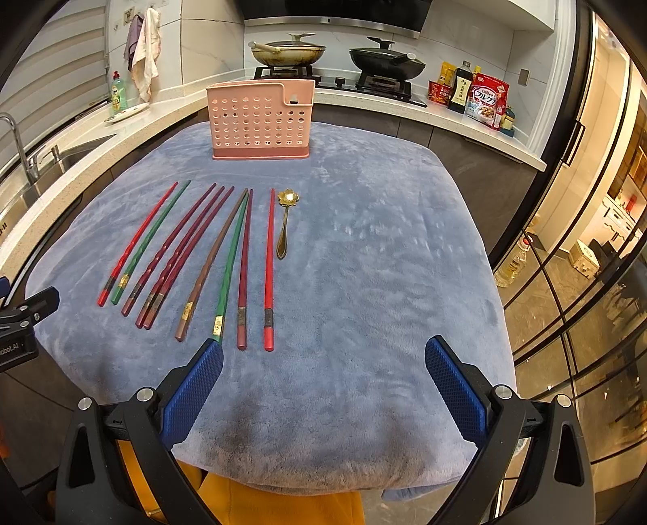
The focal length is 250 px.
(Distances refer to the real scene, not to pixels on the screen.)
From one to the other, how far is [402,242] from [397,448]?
0.767 ft

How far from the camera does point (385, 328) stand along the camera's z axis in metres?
0.228

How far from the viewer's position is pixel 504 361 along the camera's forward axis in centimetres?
21.1

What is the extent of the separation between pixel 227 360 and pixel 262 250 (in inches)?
5.10

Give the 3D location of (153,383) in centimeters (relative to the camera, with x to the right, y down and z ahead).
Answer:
(-14.9, 9.8, 16.4)

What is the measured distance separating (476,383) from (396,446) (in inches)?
5.13

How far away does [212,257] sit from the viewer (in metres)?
0.256

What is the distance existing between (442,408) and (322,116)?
866mm

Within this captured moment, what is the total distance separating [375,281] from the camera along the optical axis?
26.2cm

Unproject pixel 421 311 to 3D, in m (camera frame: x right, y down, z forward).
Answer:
(0.099, 0.042, 0.243)

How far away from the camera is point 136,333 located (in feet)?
0.623

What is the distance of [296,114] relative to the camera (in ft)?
1.192

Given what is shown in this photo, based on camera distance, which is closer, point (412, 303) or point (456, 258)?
point (412, 303)

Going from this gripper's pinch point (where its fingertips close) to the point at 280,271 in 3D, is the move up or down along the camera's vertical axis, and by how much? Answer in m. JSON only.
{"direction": "up", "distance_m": 0.036}

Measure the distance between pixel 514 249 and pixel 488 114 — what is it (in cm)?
74.7

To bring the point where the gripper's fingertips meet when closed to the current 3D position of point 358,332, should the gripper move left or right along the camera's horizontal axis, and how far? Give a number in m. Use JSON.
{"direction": "right", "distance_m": 0.030}

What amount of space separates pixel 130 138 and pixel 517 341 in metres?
1.796

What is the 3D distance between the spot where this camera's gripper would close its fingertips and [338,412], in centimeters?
8.7

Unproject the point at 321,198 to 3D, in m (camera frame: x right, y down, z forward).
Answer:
(-0.006, -0.104, 0.349)

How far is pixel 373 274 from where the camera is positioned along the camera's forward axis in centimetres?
26.7

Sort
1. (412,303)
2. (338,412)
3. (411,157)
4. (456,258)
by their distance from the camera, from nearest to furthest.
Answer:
(338,412)
(412,303)
(456,258)
(411,157)

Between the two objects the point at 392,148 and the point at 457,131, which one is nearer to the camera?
the point at 392,148

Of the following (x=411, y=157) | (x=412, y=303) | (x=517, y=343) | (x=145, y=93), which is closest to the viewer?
(x=412, y=303)

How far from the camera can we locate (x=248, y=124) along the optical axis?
364mm

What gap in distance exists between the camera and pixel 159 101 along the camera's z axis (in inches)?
26.53

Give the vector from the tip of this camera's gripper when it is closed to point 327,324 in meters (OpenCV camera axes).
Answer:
(0.001, 0.012, 0.096)

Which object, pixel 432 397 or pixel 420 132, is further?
pixel 420 132
